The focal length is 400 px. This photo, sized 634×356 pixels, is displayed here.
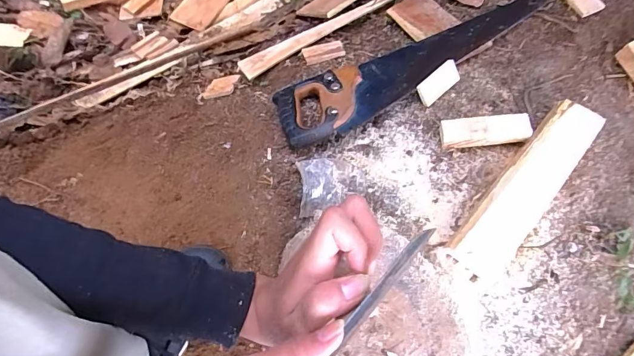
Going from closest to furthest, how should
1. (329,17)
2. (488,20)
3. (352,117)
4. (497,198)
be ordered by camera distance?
(497,198) < (352,117) < (488,20) < (329,17)

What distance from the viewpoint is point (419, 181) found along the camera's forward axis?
553 mm

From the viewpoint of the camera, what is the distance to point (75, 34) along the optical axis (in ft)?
3.036

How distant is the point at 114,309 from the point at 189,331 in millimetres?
57

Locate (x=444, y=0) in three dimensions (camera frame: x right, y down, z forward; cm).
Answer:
(23.9, -33.1, 73.0)

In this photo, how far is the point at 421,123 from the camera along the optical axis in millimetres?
596

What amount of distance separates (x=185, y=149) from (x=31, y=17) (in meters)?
0.658

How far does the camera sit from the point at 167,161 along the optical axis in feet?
1.979

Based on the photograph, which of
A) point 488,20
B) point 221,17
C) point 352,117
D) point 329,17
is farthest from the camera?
point 221,17

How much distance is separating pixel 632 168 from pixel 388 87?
367mm

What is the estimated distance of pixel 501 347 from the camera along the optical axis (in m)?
0.509

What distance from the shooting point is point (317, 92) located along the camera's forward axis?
0.618m

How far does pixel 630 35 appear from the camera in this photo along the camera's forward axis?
24.15 inches

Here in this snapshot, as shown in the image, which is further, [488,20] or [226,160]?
[488,20]

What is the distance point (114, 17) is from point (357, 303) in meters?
1.001

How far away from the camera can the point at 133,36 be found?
0.939 meters

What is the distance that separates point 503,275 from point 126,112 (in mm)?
689

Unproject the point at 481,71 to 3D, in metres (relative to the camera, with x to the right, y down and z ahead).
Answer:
(0.263, -0.170, 0.623)

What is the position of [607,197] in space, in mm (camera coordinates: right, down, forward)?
(411, 28, 551)

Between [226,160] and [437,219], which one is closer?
[437,219]

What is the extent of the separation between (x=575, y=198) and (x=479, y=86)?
8.41 inches

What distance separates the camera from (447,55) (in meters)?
0.612

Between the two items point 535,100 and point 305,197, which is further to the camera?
point 535,100
